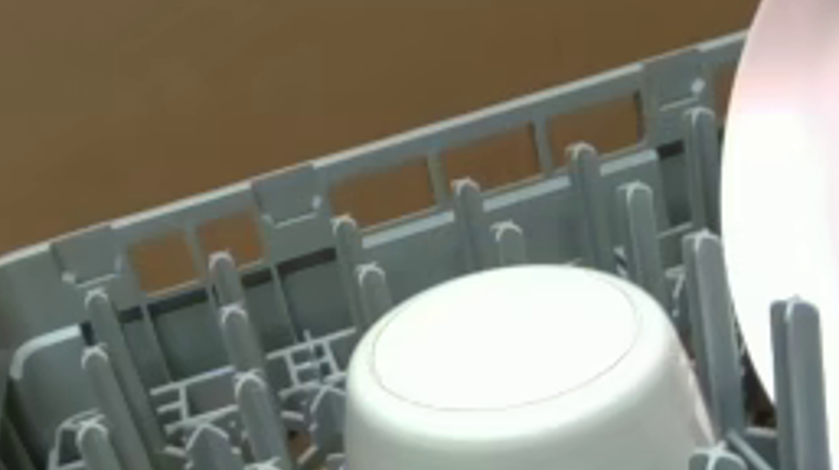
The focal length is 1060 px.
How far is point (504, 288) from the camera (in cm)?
33.4
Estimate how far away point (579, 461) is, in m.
0.274
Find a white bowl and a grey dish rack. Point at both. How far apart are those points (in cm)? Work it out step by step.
White bowl: at (523, 393), depth ≈ 28.5 cm
Grey dish rack: at (132, 409), depth ≈ 46.1 cm
Offset across the image ≈ 13.8 cm
Depth offset = 46.1 − 28.5 = 17.6 cm
Total distance = √(offset across the image² + depth offset²) = √(13.8² + 17.6²) = 22.4 cm
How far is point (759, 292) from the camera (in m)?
0.363
